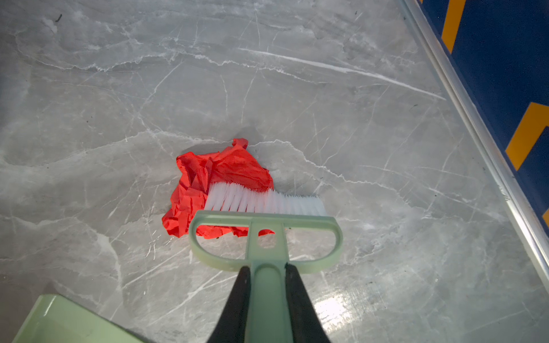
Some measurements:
Work out how far pixel (174, 311) is from the camera's viewpoint. A rough figure will do.
Answer: 17 cm
How far are pixel (174, 311) and pixel (223, 136) from each other? A rough figure will do.
Answer: 16 cm
Can you tell how far pixel (318, 181) is from the camera? A rough figure will do.
Answer: 19 cm
